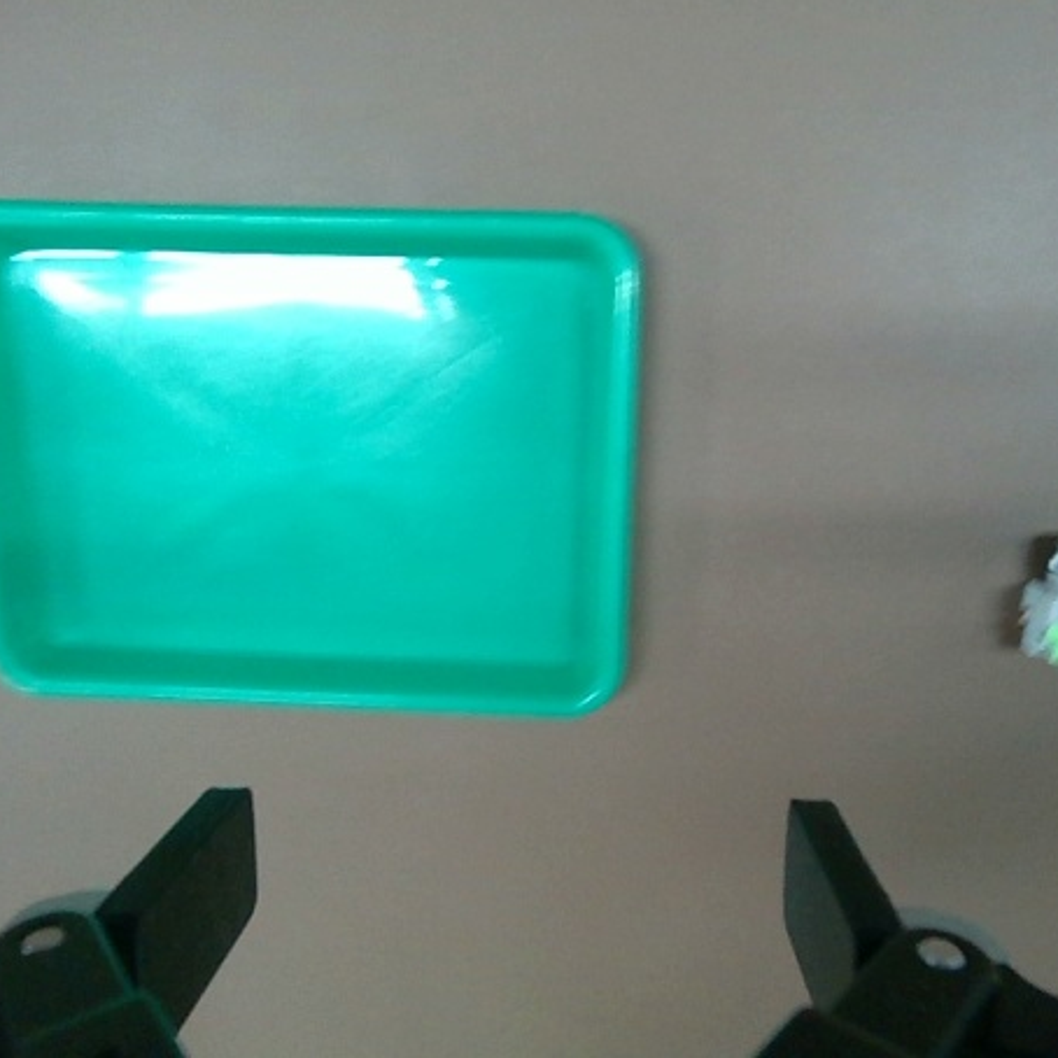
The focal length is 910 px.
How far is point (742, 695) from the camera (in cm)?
49.7
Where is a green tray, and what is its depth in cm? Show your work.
Position in the image: (294, 457)
Opposite edges: (276, 700), (289, 211)
Size in pixels = sqrt((289 - 276)^2 + (700 - 211)^2) = 489 px
Real size: about 24.9 cm
Distance = focal length * real size / size in pixels = 910 * 24.9 / 489 = 46.3 cm
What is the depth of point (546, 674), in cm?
48.6
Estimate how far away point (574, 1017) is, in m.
0.543
